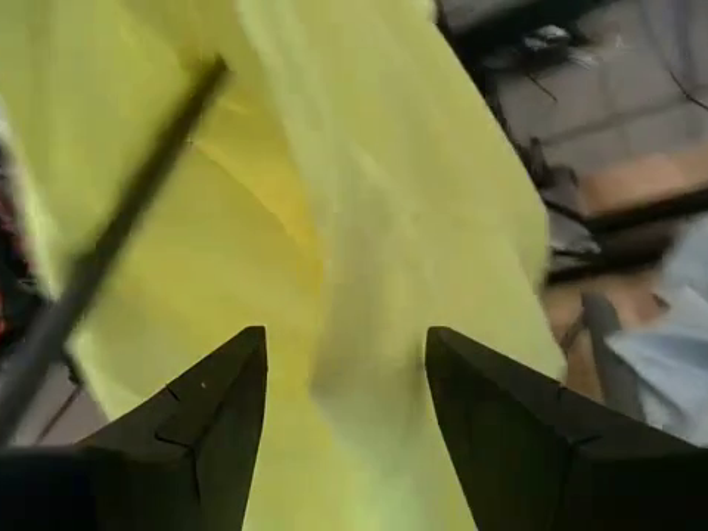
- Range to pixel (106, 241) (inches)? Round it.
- Approximately 5 inches.
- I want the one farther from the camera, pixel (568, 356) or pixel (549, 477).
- It would be pixel (568, 356).
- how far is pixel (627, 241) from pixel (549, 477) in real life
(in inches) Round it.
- Close to 17 inches.
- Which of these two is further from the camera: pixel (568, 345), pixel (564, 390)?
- The more distant is pixel (568, 345).
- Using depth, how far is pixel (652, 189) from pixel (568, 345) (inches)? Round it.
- The distance is about 8 inches.
